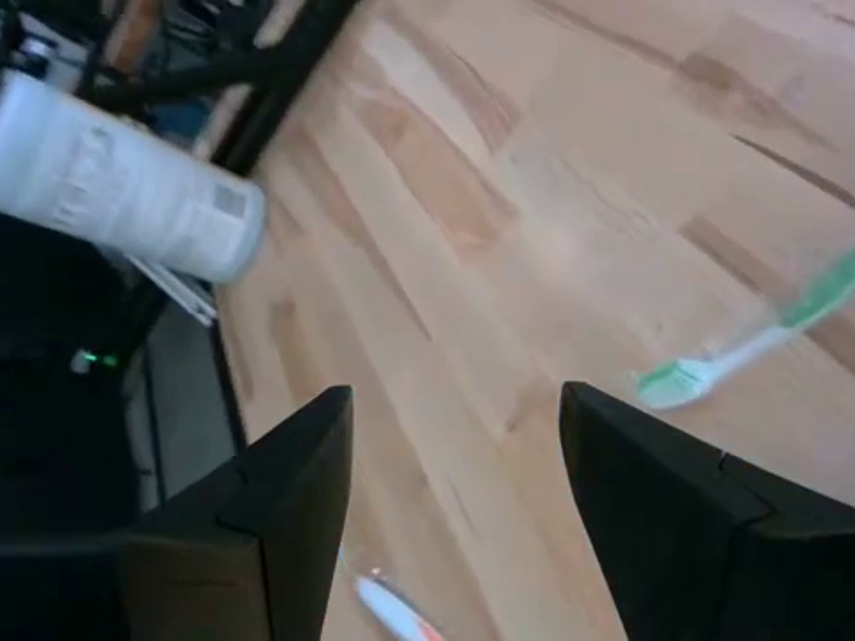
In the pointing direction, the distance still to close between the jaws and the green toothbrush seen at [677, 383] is 11 centimeters.
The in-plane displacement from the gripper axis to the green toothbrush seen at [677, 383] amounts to 10 centimeters to the right and 5 centimeters down.
